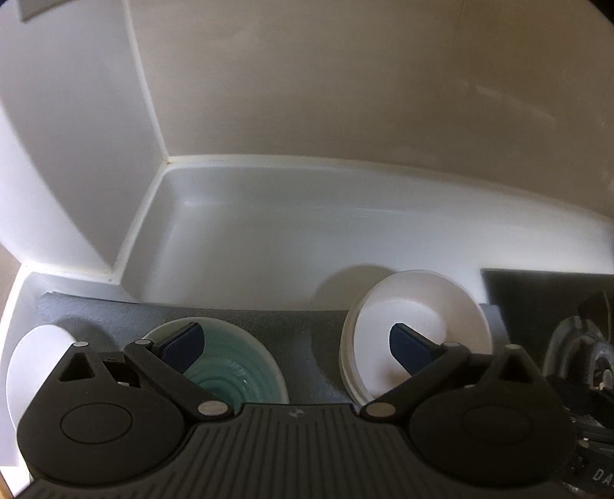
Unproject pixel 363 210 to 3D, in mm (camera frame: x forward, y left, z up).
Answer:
(324, -73, 54)

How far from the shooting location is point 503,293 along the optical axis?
0.264 meters

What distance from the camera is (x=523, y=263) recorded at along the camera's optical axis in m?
0.291

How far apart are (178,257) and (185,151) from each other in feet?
0.384

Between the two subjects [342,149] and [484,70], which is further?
[342,149]

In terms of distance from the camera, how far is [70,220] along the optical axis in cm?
15.4

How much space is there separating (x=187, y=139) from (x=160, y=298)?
0.168 m

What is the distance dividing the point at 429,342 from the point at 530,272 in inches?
11.90

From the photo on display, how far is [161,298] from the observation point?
9.99 inches

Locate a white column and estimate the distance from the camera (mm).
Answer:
(77, 134), 141 mm

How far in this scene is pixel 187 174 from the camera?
29.4 cm

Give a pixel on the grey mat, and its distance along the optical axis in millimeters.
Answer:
[307, 326], 238 millimeters

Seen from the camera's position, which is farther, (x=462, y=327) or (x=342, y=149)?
(x=342, y=149)

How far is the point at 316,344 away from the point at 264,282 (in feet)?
0.259

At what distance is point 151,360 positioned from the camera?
80 mm

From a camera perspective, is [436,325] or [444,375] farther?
[436,325]

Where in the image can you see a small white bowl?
[35,357]

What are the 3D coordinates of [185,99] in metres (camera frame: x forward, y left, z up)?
(0.228, 0.110, 0.151)

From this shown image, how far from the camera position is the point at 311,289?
0.875ft

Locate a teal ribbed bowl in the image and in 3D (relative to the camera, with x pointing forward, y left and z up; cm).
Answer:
(234,369), at (20.1, 5.0, -8.5)

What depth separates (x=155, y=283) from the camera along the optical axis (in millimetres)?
262
